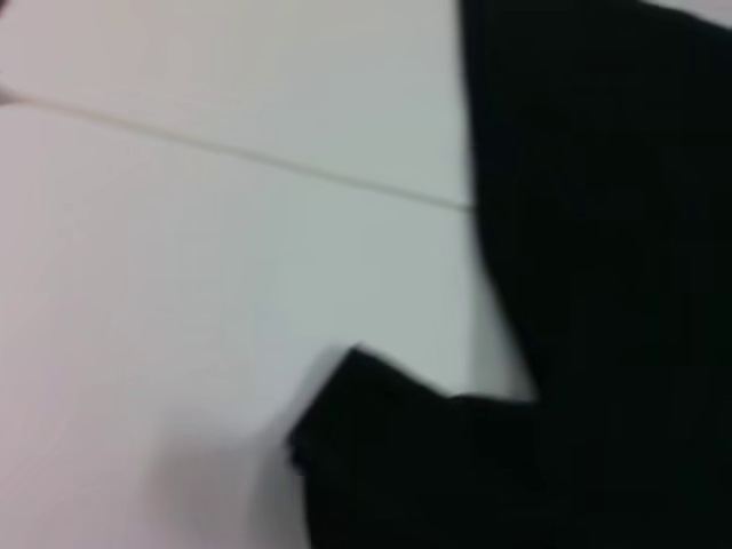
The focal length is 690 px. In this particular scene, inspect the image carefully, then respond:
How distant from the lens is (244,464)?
0.242 m

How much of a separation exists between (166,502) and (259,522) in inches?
1.20

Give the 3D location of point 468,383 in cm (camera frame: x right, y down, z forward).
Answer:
(4.6, 4.4, 29.1)

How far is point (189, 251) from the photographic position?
29.2 centimetres

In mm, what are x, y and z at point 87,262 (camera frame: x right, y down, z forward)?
(-106, -6, 274)

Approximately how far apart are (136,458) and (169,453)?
0.035ft

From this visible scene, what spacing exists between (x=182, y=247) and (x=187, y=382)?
64 mm

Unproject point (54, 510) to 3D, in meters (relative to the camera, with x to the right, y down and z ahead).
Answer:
(-0.093, 0.071, 0.215)

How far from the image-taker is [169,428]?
242 mm

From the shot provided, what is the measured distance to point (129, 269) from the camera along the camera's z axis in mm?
278

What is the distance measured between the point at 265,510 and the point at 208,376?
5.4 centimetres

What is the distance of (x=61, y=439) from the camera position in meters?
0.229

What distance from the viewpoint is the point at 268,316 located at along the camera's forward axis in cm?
28.4

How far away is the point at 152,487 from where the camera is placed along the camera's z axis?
22.8 centimetres

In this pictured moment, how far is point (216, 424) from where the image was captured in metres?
0.248

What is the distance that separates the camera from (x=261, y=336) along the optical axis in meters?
0.277

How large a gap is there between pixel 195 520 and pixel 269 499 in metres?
0.025
